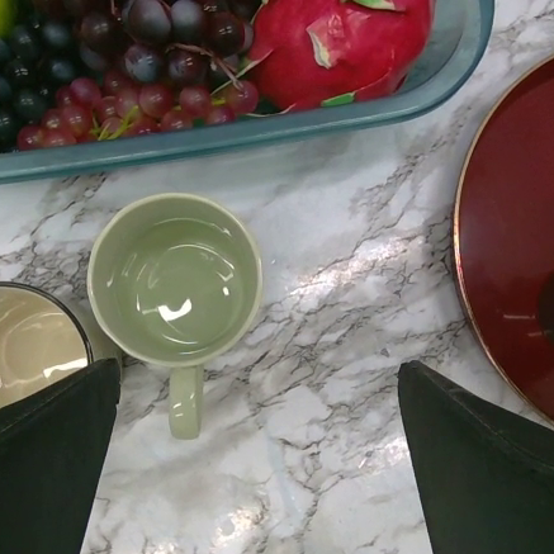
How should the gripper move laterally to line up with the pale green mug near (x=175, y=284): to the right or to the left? left
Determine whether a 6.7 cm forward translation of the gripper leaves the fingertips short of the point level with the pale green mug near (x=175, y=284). yes
